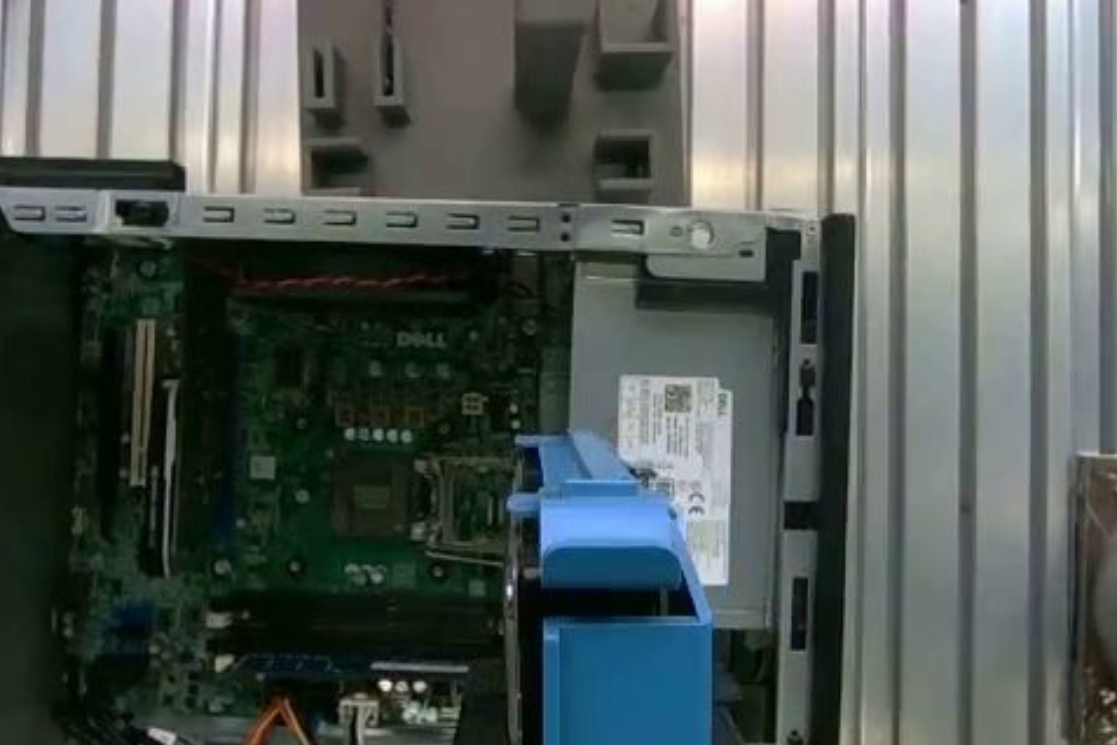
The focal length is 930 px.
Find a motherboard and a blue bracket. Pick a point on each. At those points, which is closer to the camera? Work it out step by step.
Motherboard: pixel (298, 422), depth ≈ 48.7 cm
Blue bracket: pixel (626, 680), depth ≈ 11.4 cm
Depths: 11.4 < 48.7
Closer to the camera: blue bracket
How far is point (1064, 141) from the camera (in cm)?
51.6
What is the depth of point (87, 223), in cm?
33.4
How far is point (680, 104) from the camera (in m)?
0.508
